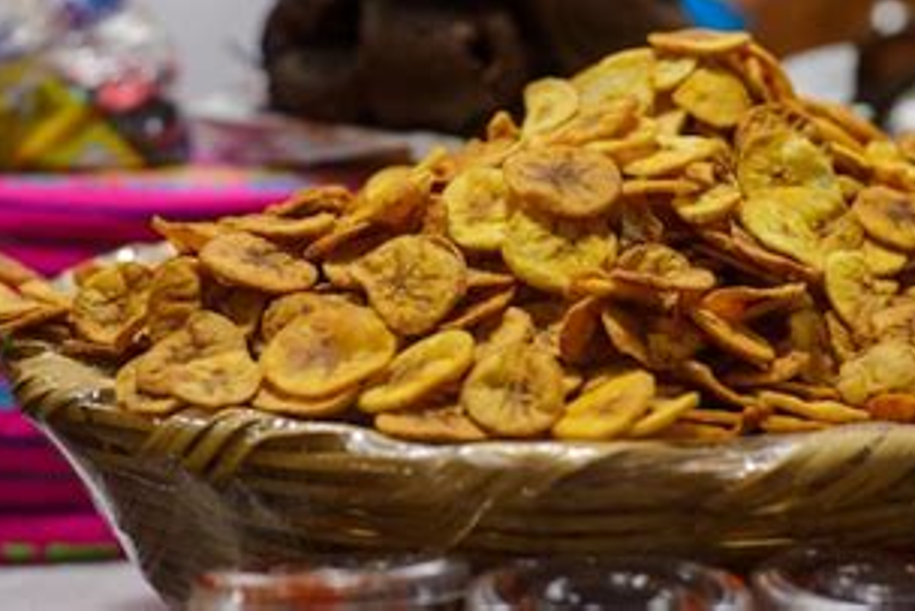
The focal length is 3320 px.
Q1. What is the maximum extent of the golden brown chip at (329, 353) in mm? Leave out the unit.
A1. 41

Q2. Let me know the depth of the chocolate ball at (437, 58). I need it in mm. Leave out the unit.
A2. 1327

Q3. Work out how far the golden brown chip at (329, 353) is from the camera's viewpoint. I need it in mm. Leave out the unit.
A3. 1018

